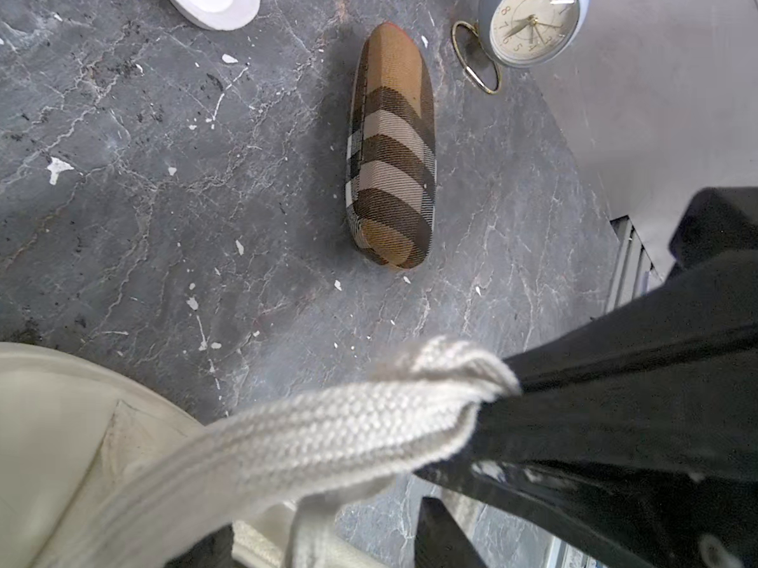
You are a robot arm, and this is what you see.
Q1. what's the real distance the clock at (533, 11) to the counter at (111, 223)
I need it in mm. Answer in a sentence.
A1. Taking depth into account, the clock at (533, 11) and the counter at (111, 223) are 376 mm apart.

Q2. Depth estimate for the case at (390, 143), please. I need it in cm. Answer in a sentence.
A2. In camera coordinates, the case at (390, 143) has a depth of 24.2 cm.

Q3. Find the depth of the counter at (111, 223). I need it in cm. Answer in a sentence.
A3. The estimated depth of the counter at (111, 223) from the camera is 17.7 cm.

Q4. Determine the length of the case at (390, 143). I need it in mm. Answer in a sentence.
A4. The actual length of the case at (390, 143) is close to 153 mm.

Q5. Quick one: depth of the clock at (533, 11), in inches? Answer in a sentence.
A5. The range from the camera to the clock at (533, 11) is 14.2 in.

